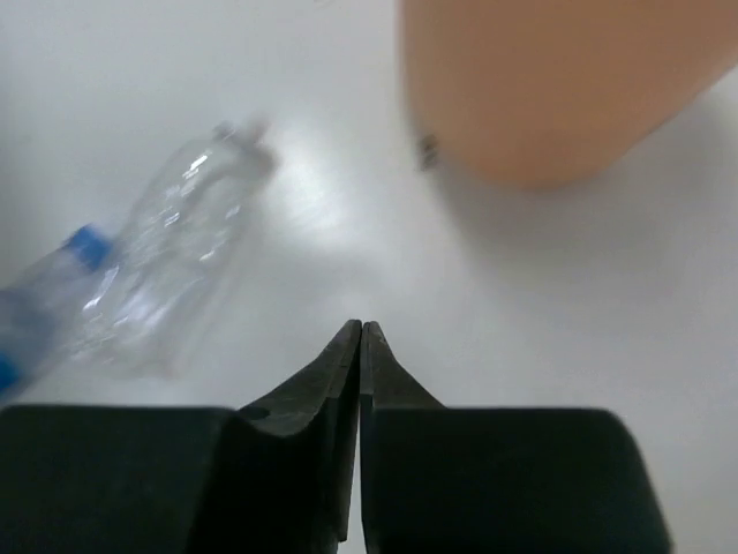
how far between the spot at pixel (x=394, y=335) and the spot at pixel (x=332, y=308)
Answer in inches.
2.1
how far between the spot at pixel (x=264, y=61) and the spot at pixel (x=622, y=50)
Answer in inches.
12.2
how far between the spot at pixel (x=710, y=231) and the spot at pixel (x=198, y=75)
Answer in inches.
18.1
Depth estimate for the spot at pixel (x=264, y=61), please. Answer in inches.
15.8
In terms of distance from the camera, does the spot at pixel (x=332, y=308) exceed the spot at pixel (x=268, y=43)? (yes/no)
no
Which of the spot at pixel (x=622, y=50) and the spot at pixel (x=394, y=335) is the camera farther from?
spot at pixel (x=394, y=335)
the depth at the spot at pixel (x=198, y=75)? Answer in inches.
15.7
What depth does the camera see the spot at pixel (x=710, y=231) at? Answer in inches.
14.8
